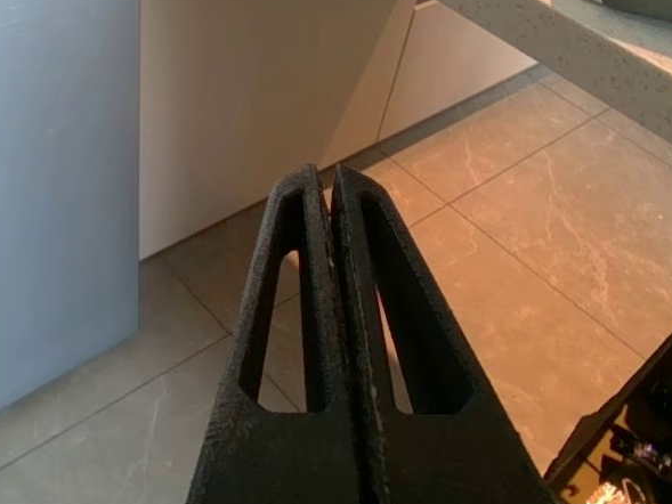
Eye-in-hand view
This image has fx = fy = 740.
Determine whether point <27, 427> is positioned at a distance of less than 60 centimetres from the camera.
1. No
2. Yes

1.

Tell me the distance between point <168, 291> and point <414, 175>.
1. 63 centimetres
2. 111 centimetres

1.

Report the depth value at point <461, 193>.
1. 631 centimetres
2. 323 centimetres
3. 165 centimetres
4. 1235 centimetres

3.

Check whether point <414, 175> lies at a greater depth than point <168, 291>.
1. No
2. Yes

2.

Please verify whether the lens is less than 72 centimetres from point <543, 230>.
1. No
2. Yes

1.

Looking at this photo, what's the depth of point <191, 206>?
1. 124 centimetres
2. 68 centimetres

1.

